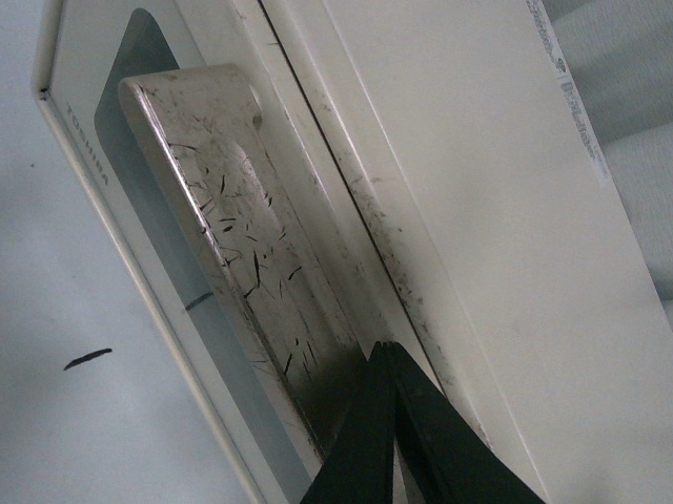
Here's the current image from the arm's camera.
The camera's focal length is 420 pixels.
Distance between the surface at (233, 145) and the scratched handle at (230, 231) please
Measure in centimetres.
1.8 centimetres.
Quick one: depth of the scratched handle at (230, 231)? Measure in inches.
3.2 inches.
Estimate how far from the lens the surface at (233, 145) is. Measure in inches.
3.4 inches.
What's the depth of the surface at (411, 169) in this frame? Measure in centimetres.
10.6 centimetres.
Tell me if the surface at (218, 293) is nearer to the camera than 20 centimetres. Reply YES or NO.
YES.
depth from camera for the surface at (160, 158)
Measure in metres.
0.079 metres.
